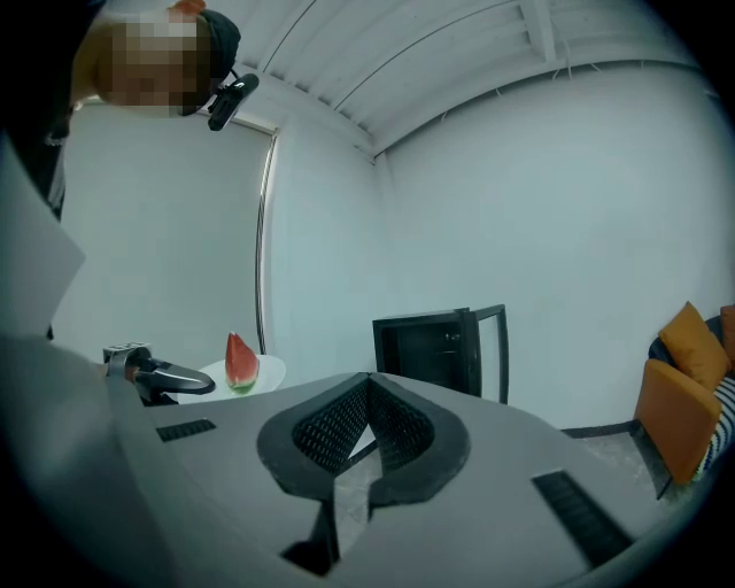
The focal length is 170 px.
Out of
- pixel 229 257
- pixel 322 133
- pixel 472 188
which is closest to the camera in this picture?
pixel 229 257

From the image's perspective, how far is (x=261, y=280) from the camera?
35.11 inches

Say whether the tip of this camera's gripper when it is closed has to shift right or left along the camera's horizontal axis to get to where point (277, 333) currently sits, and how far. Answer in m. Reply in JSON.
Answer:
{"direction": "left", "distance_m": 0.446}

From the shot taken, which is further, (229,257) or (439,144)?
(439,144)

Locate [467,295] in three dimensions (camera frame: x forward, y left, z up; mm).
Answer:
(1127, -699, -31)

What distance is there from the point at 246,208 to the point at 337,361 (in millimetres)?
1121

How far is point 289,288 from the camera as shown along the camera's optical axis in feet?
2.934

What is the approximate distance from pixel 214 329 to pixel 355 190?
1476 millimetres

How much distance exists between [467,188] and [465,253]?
20.06 inches

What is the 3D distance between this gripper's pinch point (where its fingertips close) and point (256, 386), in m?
0.166

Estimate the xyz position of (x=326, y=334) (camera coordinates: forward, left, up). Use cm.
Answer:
(98.9, 24.9, -25.7)

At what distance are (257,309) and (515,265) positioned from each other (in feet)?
5.173

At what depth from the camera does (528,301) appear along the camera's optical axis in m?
0.847

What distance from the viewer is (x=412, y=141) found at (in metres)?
1.416

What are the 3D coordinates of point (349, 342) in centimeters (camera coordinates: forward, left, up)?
(108.4, 12.4, -33.2)

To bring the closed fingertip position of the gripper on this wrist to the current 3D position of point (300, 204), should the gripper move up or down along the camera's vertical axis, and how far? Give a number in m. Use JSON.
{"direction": "up", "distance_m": 0.621}

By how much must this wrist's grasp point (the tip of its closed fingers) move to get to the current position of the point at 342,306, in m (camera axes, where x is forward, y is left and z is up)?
(1.002, 0.162, -0.043)

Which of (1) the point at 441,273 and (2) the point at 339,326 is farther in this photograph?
(1) the point at 441,273

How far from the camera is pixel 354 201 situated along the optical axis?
1.378 metres

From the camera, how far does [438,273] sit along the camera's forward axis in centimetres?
128.0

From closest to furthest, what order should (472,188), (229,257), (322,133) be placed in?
(229,257), (472,188), (322,133)

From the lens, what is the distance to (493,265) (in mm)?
1005

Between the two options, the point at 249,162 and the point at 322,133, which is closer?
the point at 249,162

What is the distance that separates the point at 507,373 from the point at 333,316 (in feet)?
3.452

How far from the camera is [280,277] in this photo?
2.817ft

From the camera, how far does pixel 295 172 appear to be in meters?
1.038

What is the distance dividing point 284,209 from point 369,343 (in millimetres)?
1037
